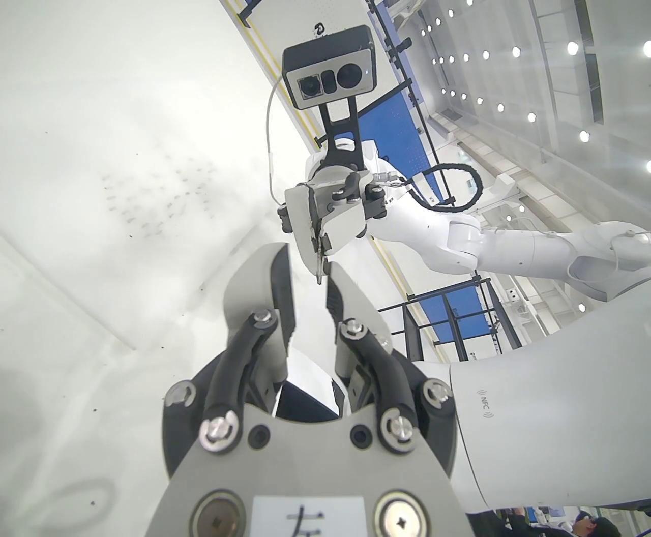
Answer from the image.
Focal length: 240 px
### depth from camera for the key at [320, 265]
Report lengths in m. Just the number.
0.153

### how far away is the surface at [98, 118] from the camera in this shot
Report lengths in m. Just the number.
0.193

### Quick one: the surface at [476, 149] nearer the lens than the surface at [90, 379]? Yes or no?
No

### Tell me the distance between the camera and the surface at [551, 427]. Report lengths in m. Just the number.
0.276

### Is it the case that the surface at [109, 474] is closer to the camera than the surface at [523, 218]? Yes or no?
Yes

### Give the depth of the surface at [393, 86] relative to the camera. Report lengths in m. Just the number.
2.425

